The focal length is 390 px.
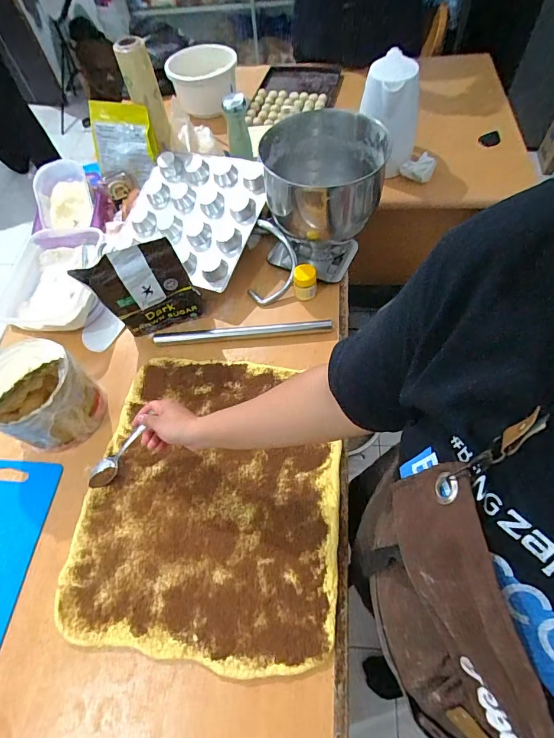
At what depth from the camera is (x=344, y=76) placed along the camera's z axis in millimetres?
1192

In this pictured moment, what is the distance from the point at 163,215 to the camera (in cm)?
84.9

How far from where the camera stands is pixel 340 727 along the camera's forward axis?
47.5 centimetres

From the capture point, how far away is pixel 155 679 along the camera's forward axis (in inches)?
20.10

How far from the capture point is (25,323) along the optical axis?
2.401ft

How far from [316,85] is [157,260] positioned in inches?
39.11

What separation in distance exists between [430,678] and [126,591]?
419 mm

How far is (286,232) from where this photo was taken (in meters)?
0.78

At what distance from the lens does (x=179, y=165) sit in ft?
2.81

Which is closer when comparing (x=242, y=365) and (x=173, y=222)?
(x=242, y=365)

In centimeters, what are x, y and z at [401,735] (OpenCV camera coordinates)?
(31.1, 91.7, 97.9)

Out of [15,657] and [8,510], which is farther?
[8,510]

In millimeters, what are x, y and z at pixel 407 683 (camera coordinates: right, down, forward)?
(124, 300, 372)

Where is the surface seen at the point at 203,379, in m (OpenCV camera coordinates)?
(-0.135, 0.019, 0.717)

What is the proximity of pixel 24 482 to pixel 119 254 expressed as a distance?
412 mm

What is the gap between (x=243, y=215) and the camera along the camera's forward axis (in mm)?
792

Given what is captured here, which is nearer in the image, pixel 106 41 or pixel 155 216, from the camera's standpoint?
pixel 155 216

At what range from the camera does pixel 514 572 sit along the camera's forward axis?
0.22 m

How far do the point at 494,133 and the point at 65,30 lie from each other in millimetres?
2252

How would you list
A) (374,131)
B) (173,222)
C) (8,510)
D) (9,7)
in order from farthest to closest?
(9,7) → (173,222) → (374,131) → (8,510)

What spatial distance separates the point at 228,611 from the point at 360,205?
67.9 centimetres

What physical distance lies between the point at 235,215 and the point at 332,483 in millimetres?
553

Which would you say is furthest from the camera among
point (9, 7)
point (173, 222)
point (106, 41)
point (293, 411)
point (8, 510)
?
point (106, 41)
